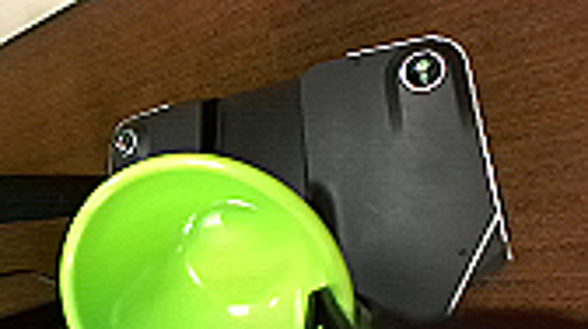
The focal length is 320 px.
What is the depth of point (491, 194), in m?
0.37
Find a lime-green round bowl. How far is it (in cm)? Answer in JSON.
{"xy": [201, 250], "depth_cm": 16.7}
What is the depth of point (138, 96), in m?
0.87
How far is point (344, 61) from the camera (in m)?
0.47
